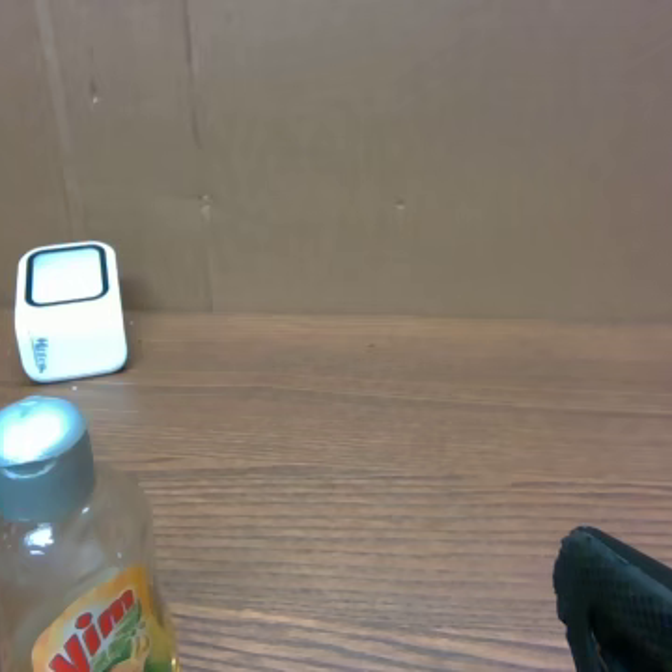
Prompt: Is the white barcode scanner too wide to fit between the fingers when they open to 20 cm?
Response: No.

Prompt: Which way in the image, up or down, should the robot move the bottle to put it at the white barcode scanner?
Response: Up.

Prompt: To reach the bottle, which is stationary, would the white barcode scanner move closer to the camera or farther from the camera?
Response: Closer.

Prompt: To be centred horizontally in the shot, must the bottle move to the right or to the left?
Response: Right.

